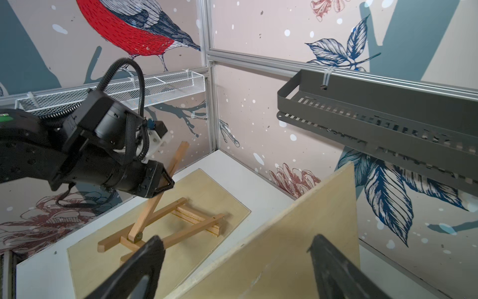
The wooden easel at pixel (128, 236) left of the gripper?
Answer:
Yep
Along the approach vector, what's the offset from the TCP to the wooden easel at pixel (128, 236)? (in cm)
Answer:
Roughly 16.3 centimetres ahead of the tips.
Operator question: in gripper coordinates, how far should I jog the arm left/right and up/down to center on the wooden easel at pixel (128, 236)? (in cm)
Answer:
Go 22.1 centimetres left and 21.0 centimetres down.
